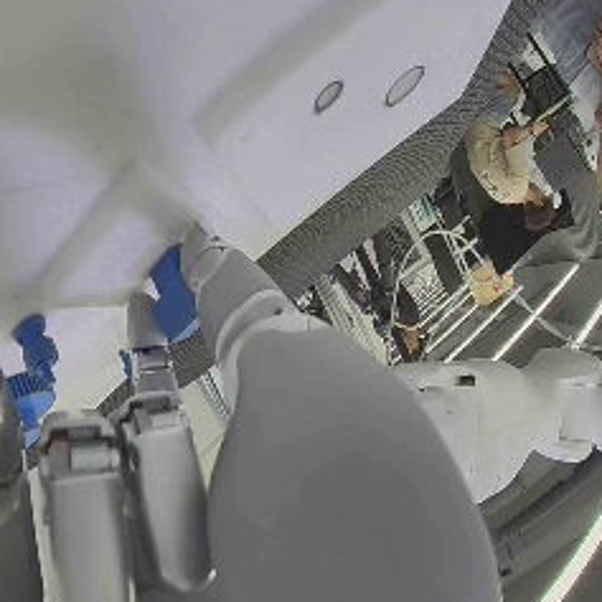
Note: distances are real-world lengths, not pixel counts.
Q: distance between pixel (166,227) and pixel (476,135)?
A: Just about 80.5 inches.
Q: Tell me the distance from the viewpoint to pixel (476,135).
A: It's roughly 68.7 inches from the lens.
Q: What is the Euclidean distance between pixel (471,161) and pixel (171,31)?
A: Roughly 83.3 inches in a straight line.
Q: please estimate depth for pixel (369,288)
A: That's 30.8 inches.
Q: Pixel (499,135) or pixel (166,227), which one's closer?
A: Pixel (166,227) sits closer.
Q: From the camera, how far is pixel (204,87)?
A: The camera is 3.4 inches from pixel (204,87).
